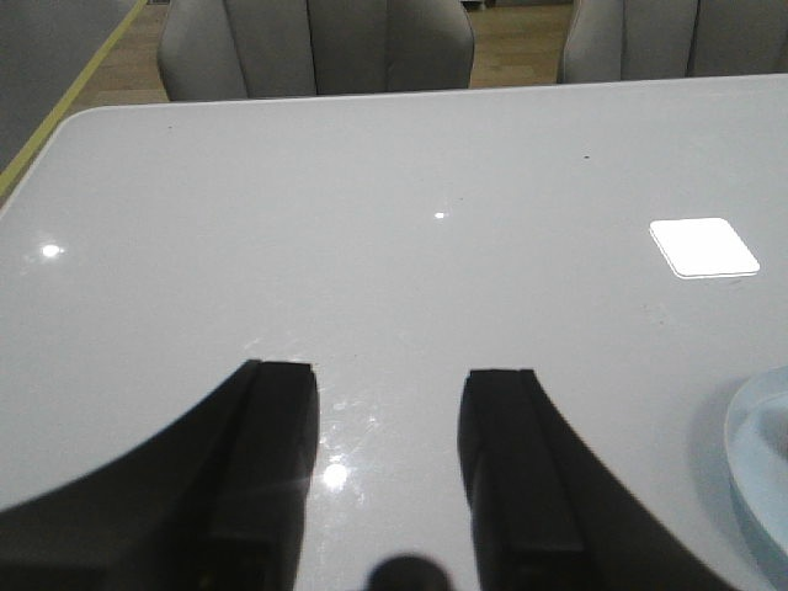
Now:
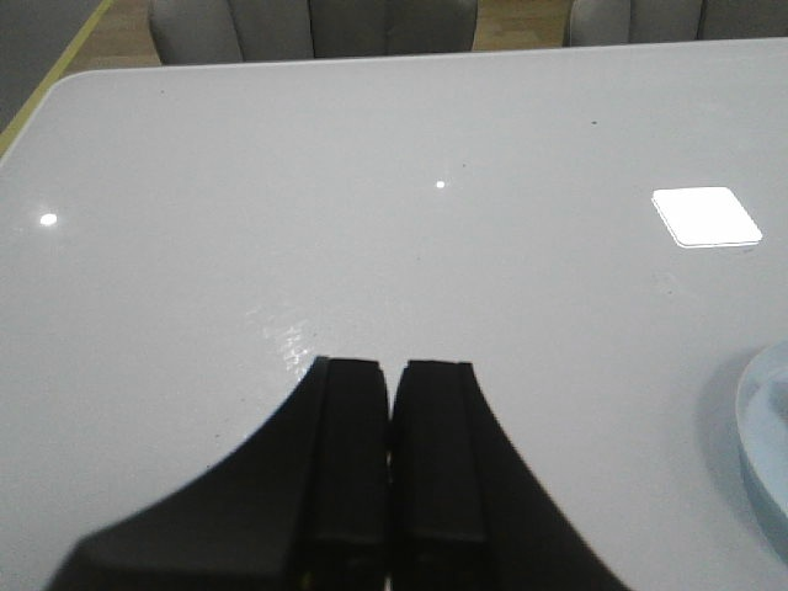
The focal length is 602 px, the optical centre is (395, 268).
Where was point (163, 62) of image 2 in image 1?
[169, 97]
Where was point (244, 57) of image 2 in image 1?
[248, 92]
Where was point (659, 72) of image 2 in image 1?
[650, 107]
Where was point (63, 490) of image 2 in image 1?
hidden
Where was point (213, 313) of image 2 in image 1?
[217, 342]
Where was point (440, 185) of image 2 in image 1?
[439, 216]
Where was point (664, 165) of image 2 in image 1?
[655, 198]
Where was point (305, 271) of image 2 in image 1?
[307, 301]
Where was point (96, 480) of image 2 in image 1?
hidden
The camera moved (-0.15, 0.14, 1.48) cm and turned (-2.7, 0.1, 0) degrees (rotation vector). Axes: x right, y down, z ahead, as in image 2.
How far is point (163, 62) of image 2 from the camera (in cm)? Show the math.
In image 1: (169, 97)
Lens distortion: small
Without the rotation = (169, 97) rotated by (2.7, -0.1, 0) degrees = (164, 66)
Disparity in y = 66 - 62 = 4 px, too small to triangulate
Depth ≈ 89.8 cm
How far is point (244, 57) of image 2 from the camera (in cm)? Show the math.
In image 1: (248, 92)
Lens distortion: small
Without the rotation = (248, 92) rotated by (2.7, -0.1, 0) degrees = (245, 61)
Disparity in y = 61 - 57 = 4 px, too small to triangulate
Depth ≈ 98.1 cm
